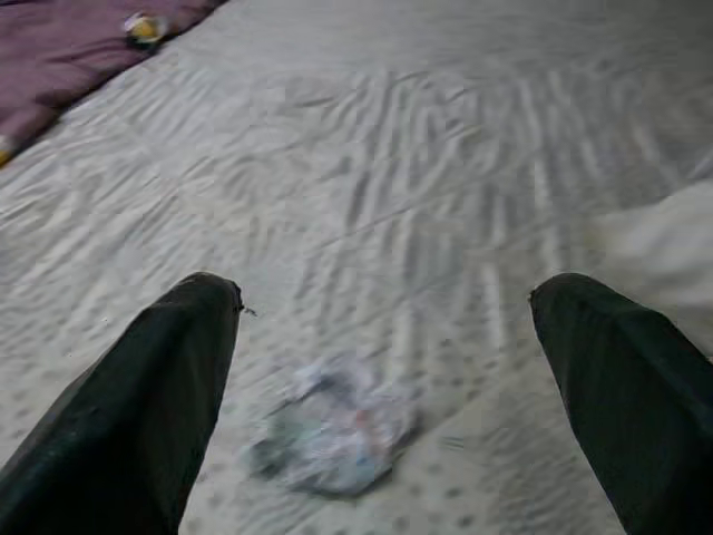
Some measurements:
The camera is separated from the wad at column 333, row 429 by 27 cm.
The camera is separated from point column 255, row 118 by 63 cm.
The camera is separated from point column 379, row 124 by 60 cm.
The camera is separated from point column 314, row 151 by 56 cm.
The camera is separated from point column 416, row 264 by 41 cm.
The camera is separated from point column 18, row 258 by 44 cm.
